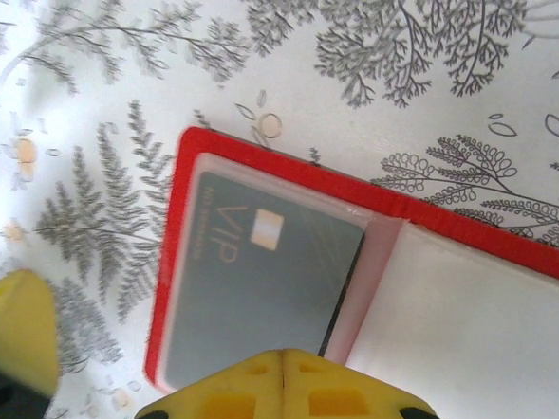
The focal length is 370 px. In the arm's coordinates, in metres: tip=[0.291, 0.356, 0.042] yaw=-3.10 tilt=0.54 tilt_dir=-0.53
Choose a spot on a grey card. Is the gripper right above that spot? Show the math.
Grey card: pixel (248, 285)
Where the gripper would land: (312, 336)
Offset right in the image ~ -0.021 m
Offset up in the image ~ 0.014 m
Image right, in the arm's axes = (cos(yaw), sin(yaw)) = (cos(-3.10), sin(-3.10)) = (-0.999, -0.042)
Image up, in the arm's axes = (-sin(yaw), cos(yaw)) = (0.042, -0.999)
Move = offset right * image right + offset up * image up = -0.021 * (-0.999, -0.042) + 0.014 * (0.042, -0.999) = (0.022, -0.013) m
New position = tip + move = (0.291, 0.356) + (0.022, -0.013) = (0.313, 0.343) m
Length of the move = sqrt(0.022**2 + (-0.013)**2) = 0.026 m
Lined up (within 0.02 m)? 0.026 >= 0.02, so no
